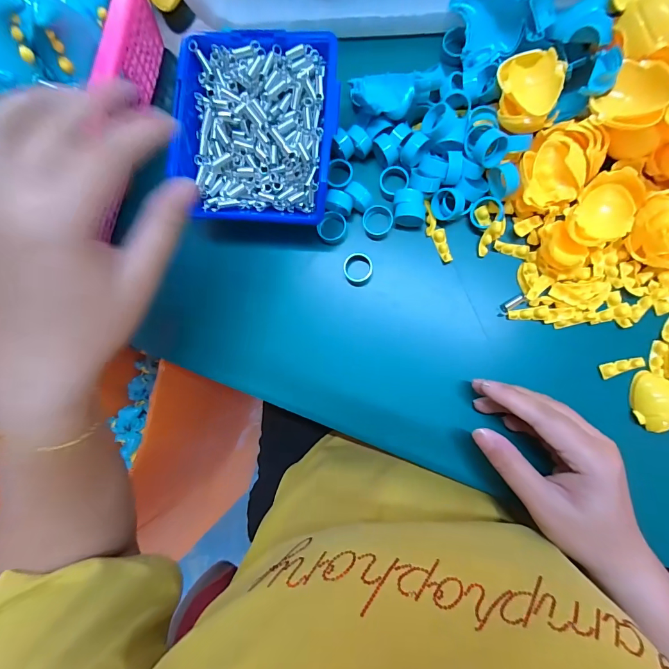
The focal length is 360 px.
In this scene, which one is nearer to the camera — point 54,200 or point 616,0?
point 54,200

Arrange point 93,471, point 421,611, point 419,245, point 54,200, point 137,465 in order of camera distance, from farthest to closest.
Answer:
point 137,465 > point 419,245 > point 93,471 > point 421,611 > point 54,200

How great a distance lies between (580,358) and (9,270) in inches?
14.97

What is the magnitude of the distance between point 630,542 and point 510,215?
0.250 m

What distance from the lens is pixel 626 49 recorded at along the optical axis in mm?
245

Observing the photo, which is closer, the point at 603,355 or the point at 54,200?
the point at 54,200

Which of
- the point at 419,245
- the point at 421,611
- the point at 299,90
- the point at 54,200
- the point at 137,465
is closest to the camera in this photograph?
the point at 54,200

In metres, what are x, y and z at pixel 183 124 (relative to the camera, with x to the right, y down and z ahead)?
(-0.119, -0.165, 0.289)

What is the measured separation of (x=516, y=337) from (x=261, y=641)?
0.268 m

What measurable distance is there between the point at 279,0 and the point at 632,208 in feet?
1.132

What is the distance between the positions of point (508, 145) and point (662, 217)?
11.9cm

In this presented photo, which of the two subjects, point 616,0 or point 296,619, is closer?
point 296,619

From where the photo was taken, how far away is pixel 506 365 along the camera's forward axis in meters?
0.300

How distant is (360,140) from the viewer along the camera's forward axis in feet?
1.003

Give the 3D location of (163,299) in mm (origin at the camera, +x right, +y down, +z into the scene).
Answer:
(-137, -28, 293)

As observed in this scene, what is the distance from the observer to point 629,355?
0.947 ft

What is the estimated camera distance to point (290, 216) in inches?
11.76

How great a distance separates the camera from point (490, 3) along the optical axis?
0.953 ft

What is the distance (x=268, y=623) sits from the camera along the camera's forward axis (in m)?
0.180

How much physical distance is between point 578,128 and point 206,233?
0.295 meters

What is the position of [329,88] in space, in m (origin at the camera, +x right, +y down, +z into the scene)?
(-0.004, -0.180, 0.268)

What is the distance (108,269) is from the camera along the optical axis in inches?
7.30

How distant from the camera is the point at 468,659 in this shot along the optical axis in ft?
0.561
